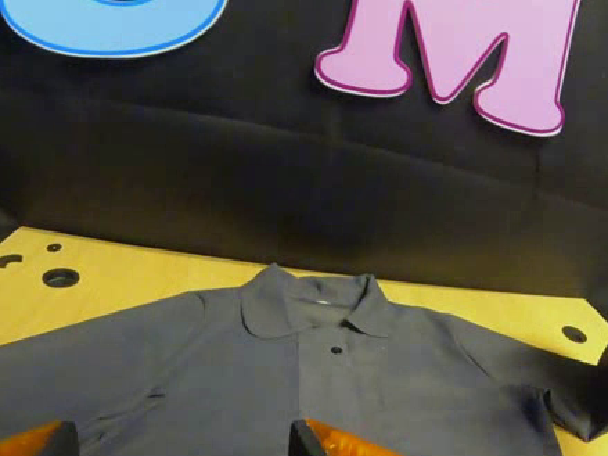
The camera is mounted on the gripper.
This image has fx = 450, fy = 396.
In this picture, how far from the camera is the yellow wooden table near column 133, row 277?
58.7 cm
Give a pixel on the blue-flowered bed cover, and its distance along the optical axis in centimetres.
No blue-flowered bed cover in view
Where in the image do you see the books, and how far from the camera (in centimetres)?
Not found
What is the direct line distance between the spot at pixel column 14, row 178 and the spot at pixel column 285, row 39?
45.5 cm
How far off is the spot at pixel column 249, row 391 from whoever took this picture?
42.6 cm
